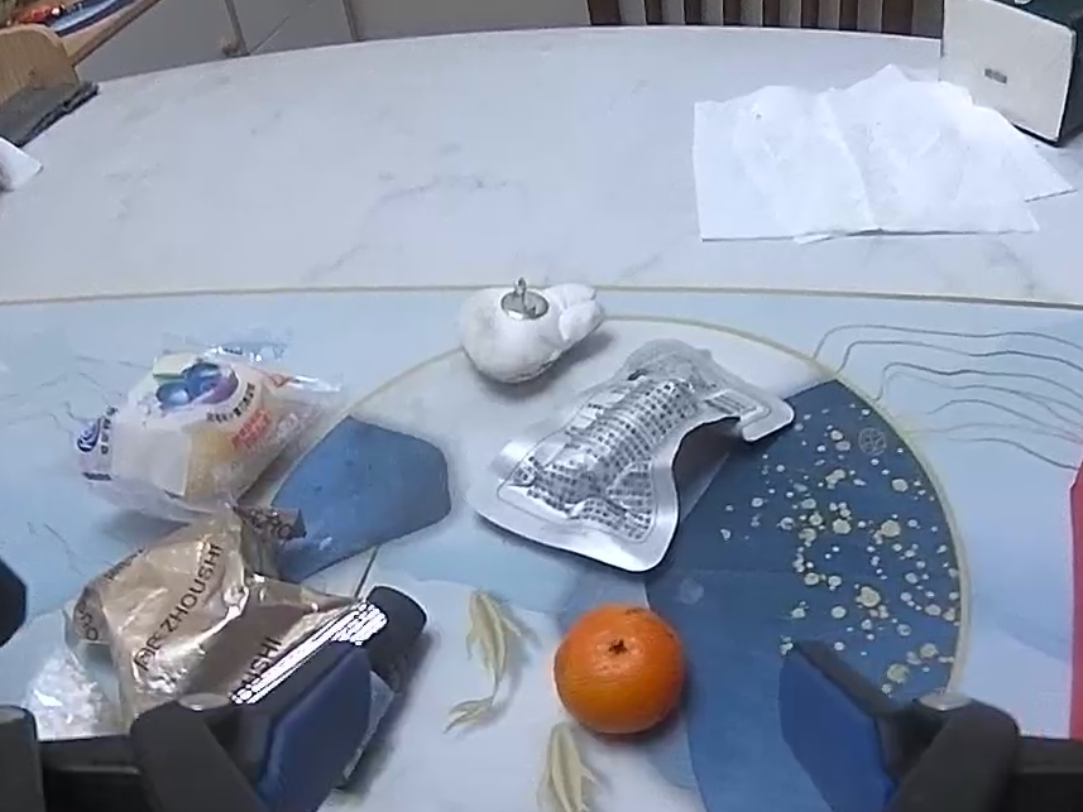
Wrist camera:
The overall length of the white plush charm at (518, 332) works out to 5.6 cm.
